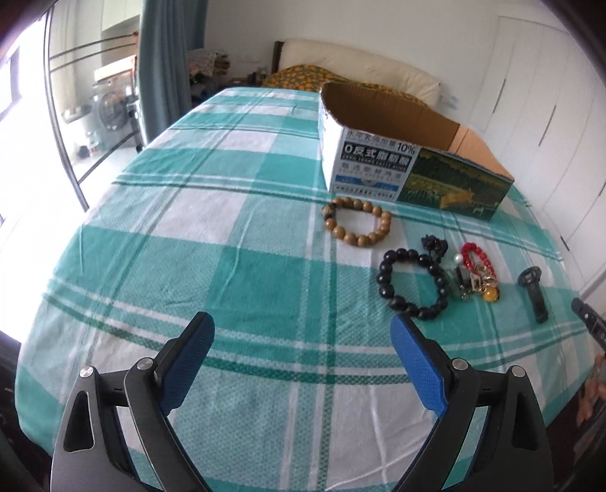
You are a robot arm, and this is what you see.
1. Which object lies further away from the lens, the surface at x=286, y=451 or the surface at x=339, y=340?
surface at x=339, y=340
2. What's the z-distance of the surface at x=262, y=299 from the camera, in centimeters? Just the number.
16.3
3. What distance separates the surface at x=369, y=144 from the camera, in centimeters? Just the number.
20.7
